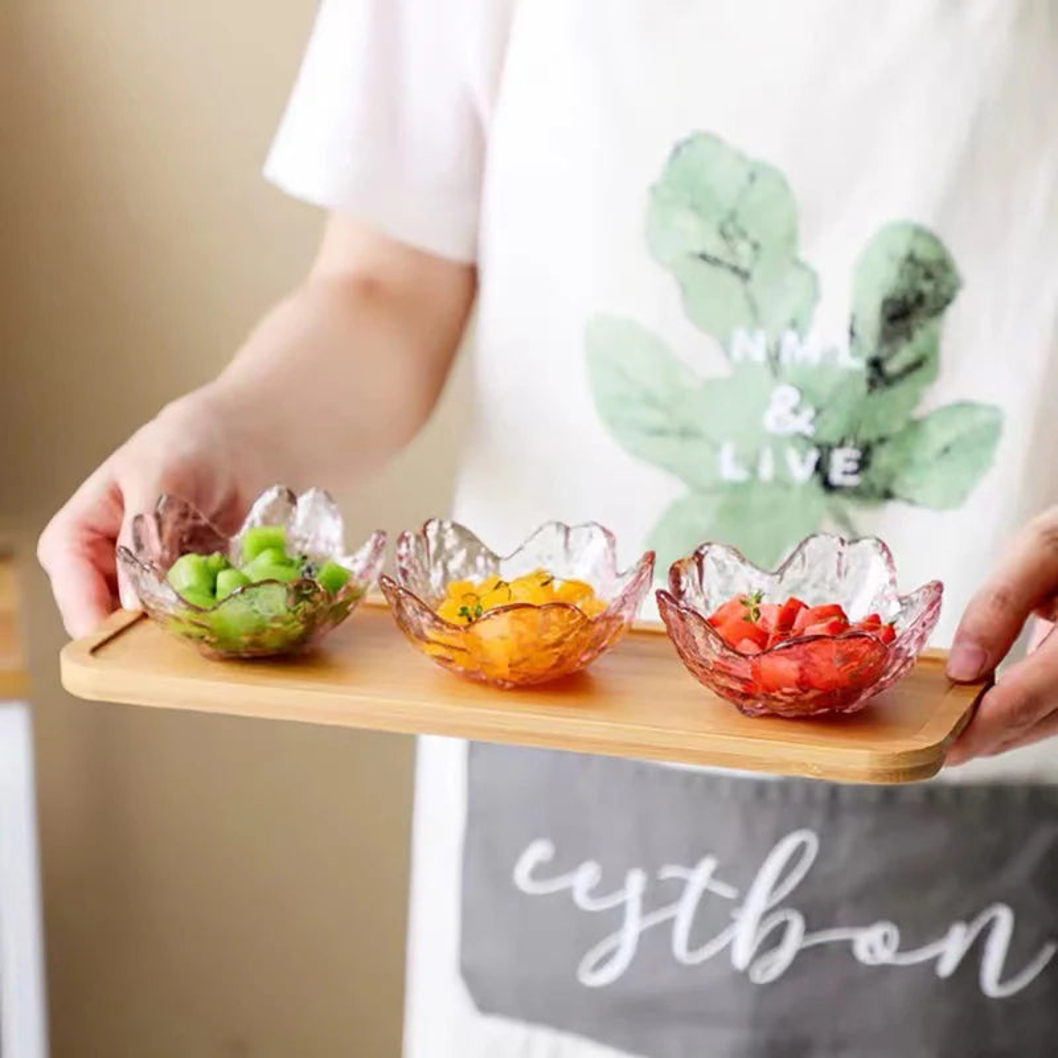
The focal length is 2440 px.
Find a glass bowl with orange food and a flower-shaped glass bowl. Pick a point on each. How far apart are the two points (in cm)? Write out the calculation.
Glass bowl with orange food: at (515, 601), depth ≈ 98.8 cm
Flower-shaped glass bowl: at (800, 656), depth ≈ 92.7 cm
Gap across the image ≈ 11.1 cm
Depth gap = 98.8 - 92.7 = 6.1 cm
Distance = √(gap across the image² + depth gap²) = √(11.1² + 6.1²) = 12.7 cm
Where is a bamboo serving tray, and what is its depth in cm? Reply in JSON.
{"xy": [530, 718], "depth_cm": 92.8}
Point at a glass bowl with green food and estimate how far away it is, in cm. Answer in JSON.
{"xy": [250, 573], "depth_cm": 99.8}
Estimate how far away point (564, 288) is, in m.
1.175
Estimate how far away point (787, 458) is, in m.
1.137
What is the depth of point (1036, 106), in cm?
110.9
